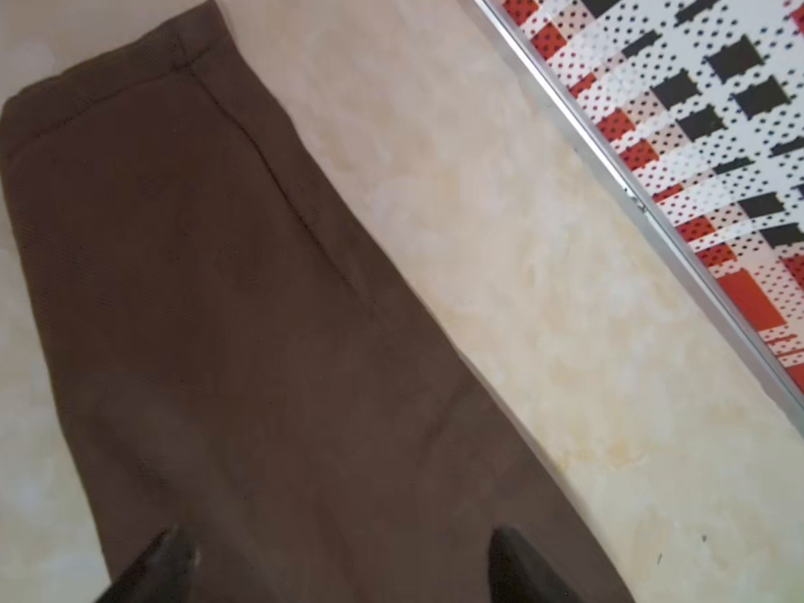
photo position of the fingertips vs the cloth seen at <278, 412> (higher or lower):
lower
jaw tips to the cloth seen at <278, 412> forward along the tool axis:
8.5 cm
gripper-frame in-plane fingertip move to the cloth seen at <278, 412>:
2.4 cm left and 3.6 cm down
